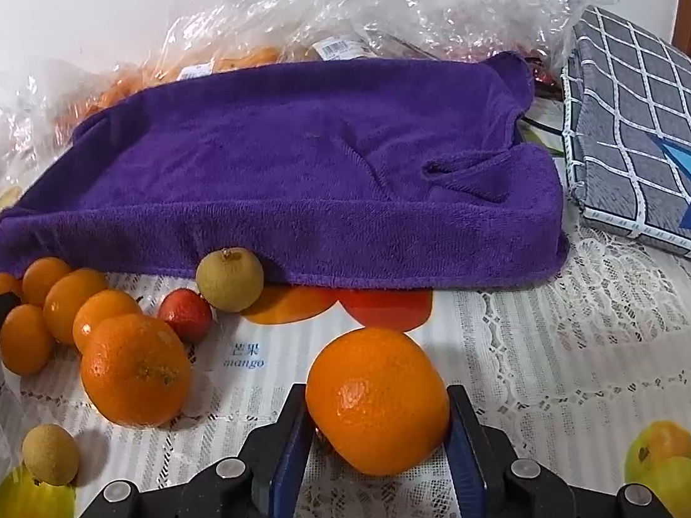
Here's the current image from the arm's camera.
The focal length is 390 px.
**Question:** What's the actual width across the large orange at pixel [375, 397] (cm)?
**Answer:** 3

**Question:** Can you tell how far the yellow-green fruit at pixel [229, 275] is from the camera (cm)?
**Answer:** 14

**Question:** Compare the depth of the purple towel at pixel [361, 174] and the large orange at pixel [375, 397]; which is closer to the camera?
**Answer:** large orange

